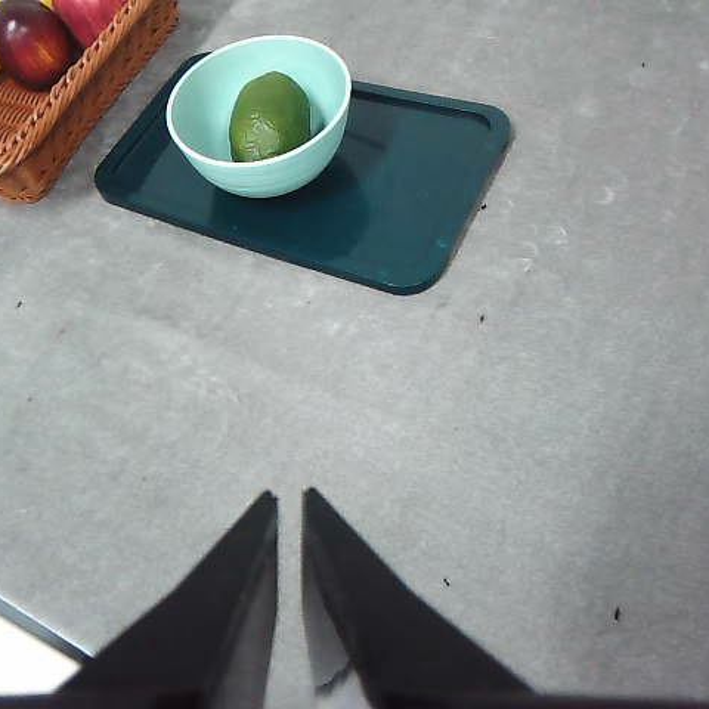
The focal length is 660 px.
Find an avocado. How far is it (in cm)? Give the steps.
Location: (269, 114)
Opposite edges: (231, 118), (309, 114)
Apparent size = √((309 − 231)² + (118 − 114)²) = 78 px
True size ≈ 5.1 cm
Distance = focal length × true size / apparent size = 660 × 5.1 / 78 = 43.2 cm
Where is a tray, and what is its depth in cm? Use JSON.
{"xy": [423, 191], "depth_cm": 44.2}
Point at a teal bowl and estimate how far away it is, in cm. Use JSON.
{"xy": [253, 170], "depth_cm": 40.6}
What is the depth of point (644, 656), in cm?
29.0
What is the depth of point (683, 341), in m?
0.363
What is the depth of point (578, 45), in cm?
49.6
